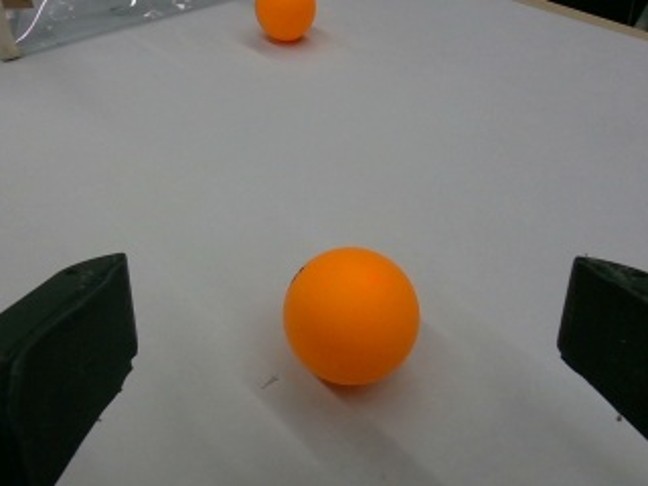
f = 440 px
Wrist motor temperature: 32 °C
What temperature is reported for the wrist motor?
The reported wrist motor temperature is 32 °C.
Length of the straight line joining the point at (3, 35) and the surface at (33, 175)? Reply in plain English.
I get 125 mm.
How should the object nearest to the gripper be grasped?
It should be grasped gently and centrally between the two fingers, as it is round and may roll away.
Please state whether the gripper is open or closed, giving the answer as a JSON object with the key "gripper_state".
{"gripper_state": "open"}
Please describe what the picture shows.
The picture shows two orange balls on a pale, flat surface, with one of them lying between the dark fingers of a gripper.
